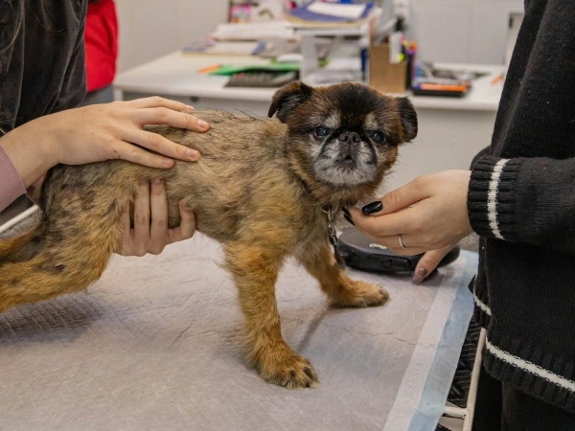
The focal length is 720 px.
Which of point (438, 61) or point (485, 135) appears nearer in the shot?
point (485, 135)

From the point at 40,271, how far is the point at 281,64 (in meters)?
2.20

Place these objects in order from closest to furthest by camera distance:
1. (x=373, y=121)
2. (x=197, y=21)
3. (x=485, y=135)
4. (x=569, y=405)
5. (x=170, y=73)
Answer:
(x=569, y=405), (x=373, y=121), (x=485, y=135), (x=170, y=73), (x=197, y=21)

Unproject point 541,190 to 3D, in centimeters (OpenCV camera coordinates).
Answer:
(37, -4, 105)

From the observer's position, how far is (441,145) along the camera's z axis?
304cm

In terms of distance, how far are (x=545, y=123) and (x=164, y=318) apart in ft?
2.90

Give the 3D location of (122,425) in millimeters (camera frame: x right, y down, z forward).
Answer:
(-272, 346, 1178)

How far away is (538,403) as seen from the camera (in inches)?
48.4

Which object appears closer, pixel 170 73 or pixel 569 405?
pixel 569 405

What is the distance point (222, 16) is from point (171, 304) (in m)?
2.99

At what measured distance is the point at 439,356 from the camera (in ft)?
4.73

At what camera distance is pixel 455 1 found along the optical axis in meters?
3.72

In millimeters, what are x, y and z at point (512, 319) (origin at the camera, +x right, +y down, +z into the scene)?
(365, 169, 1182)

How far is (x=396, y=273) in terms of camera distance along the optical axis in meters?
1.82

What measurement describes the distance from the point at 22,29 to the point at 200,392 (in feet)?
2.47

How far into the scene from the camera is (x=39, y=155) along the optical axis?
1.37m

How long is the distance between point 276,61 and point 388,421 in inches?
101

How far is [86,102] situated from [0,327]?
4.01 feet

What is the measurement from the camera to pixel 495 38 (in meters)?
3.74

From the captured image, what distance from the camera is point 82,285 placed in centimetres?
148

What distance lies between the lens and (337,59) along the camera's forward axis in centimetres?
324

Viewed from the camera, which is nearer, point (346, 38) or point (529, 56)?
point (529, 56)

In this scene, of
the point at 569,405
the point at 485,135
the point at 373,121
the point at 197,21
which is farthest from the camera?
the point at 197,21
